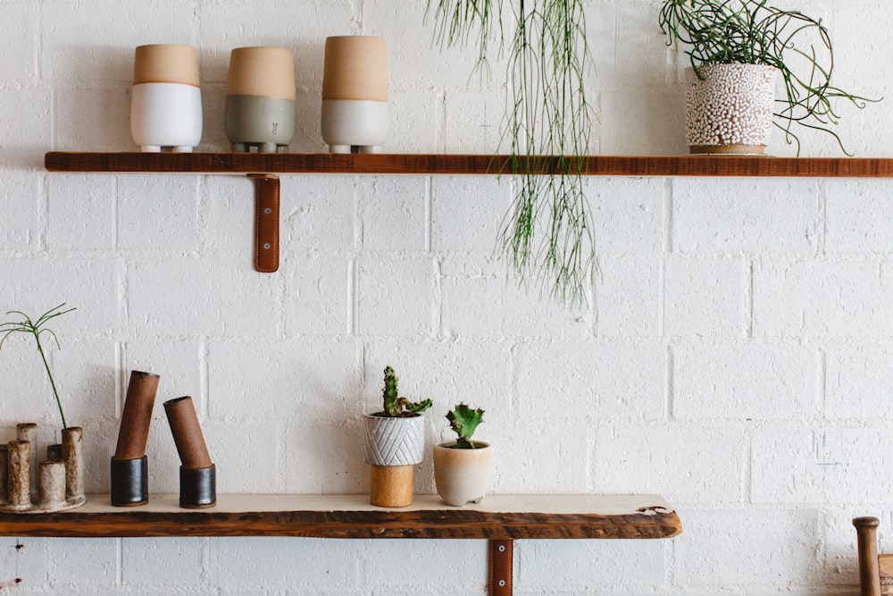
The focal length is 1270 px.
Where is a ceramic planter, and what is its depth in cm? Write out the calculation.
Location: (354, 94)
Edges: (354, 150), (356, 36)
Size in the image = √((356 - 354)² + (150 - 36)²) = 114 px
Physical size ≈ 25.9 cm
Depth = focal length × physical size / size in the image = 1270 × 25.9 / 114 = 288.5 cm
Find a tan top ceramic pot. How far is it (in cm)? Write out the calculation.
Location: (262, 72)
Edges: (229, 71), (294, 75)
Size in the image = √((294 - 229)² + (75 - 71)²) = 65 px
Physical size ≈ 14.7 cm
Depth = focal length × physical size / size in the image = 1270 × 14.7 / 65 = 287.2 cm
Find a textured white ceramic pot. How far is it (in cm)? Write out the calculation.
Location: (730, 108)
Edges: (688, 149), (771, 66)
Size in the image = √((771 - 688)² + (149 - 66)²) = 117 px
Physical size ≈ 26.7 cm
Depth = focal length × physical size / size in the image = 1270 × 26.7 / 117 = 289.8 cm
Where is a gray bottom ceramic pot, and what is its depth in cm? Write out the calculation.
Location: (259, 122)
Edges: (225, 121), (294, 124)
Size in the image = √((294 - 225)² + (124 - 121)²) = 69 px
Physical size ≈ 15.7 cm
Depth = focal length × physical size / size in the image = 1270 × 15.7 / 69 = 289.0 cm
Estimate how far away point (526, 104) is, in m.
3.058
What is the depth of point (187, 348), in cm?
310.2
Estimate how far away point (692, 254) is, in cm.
310.9
